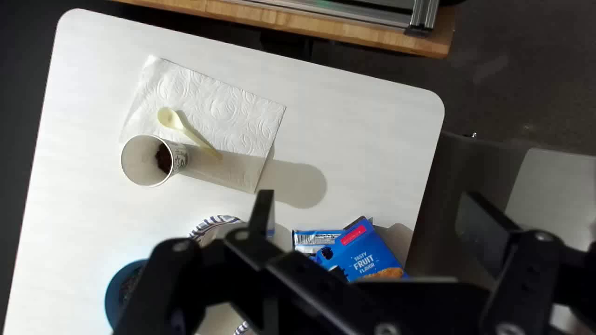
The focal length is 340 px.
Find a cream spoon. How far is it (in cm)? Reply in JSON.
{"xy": [170, 118], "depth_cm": 66.1}
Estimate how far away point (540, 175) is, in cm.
77.6
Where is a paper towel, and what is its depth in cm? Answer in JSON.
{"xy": [223, 111], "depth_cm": 65.9}
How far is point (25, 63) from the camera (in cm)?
91.6
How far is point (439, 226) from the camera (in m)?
1.13
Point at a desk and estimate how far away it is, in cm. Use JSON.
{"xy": [349, 117], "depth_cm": 65.2}
